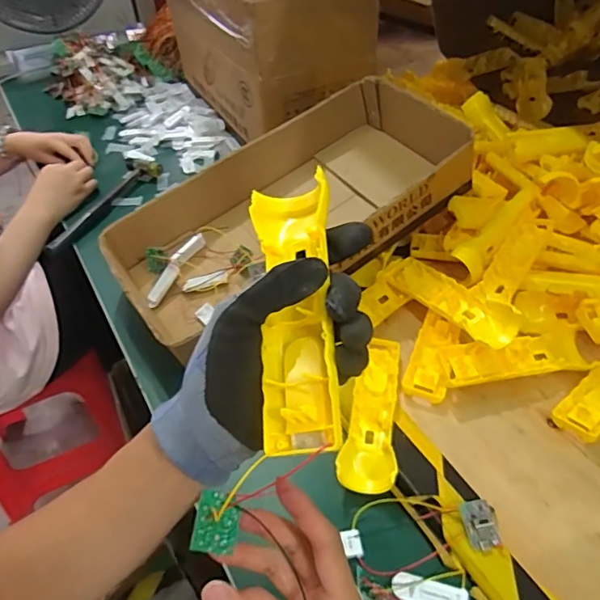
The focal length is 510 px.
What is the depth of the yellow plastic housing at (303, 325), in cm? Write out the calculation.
Edge pixels: (317, 165), (333, 449)
True span ≈ 16.1 cm
Apparent span = sqrt((333 - 317)^2 + (449 - 165)^2) = 284 px
Distance from the camera = focal length * true span / apparent span = 510 * 16.1 / 284 = 28.9 cm
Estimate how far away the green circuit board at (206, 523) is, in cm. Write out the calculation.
Edge pixels: (214, 489), (214, 555)
True span ≈ 4.0 cm
Apparent span = 555 - 489 = 66 px
Distance from the camera = focal length * true span / apparent span = 510 * 4.0 / 66 = 30.9 cm
